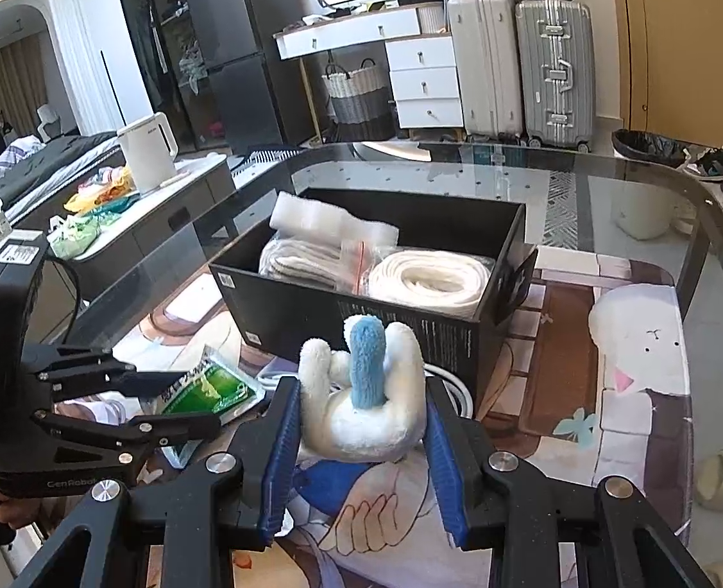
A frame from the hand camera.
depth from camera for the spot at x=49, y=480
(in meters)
I'd say 0.124 m.
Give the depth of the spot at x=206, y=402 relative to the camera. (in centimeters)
Its depth is about 23.2 cm.
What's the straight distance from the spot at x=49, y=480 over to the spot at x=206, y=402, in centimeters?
About 11.9 cm.
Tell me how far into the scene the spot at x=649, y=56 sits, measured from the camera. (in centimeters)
About 140.7 cm.
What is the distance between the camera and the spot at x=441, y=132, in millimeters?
About 1909 mm.
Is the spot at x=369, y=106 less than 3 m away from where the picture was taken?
yes
